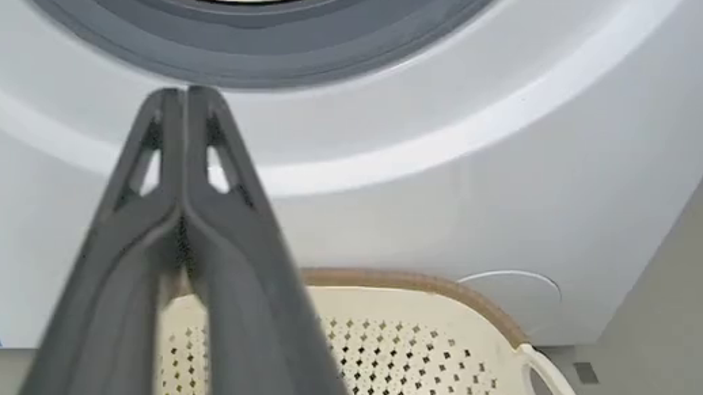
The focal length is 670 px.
- What is the distance between the camera and the spot at (487,122) (centimeters)? Roughly is fine. Number only.
= 46
- Which is nearer to us in this shot, the spot at (40,266) or the spot at (403,71)?
= spot at (403,71)
- Which has the larger depth value, the spot at (664,217) or the spot at (11,194)?
= spot at (664,217)
- For the spot at (547,92) and the spot at (396,296), which is farther from the camera?
= spot at (396,296)
- How far does the spot at (11,194) sit from the spot at (487,122) (centimeters)? Roughly is fine. Number only.
= 33
